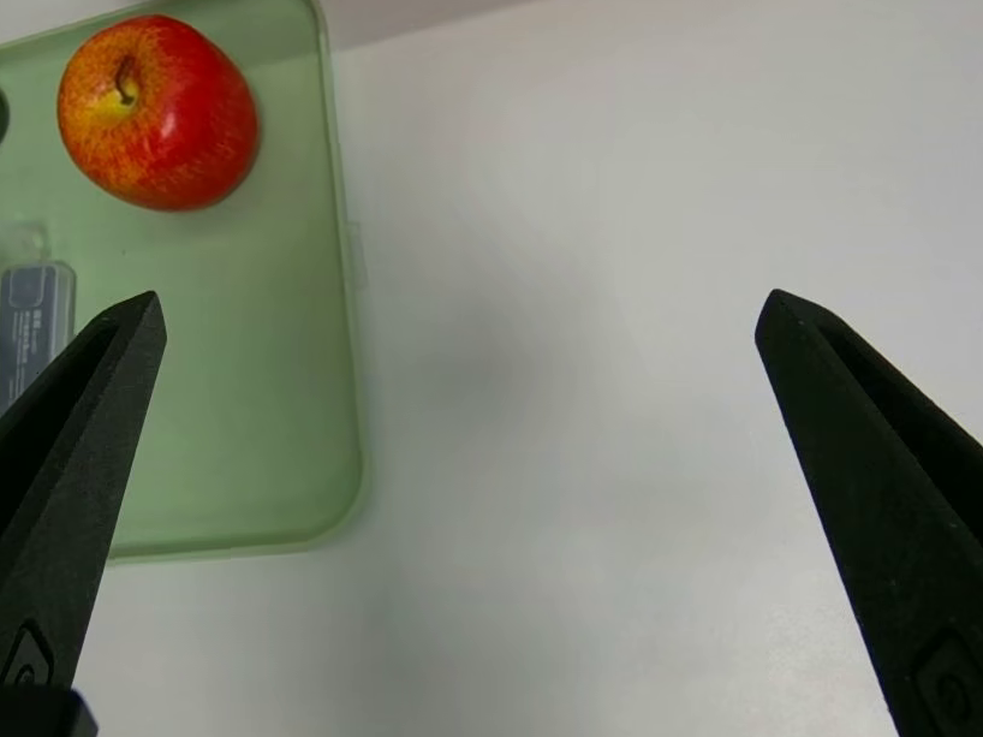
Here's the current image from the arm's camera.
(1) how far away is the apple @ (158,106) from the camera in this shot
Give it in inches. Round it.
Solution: Roughly 12 inches.
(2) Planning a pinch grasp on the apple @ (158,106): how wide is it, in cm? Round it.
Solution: Roughly 8 centimetres.
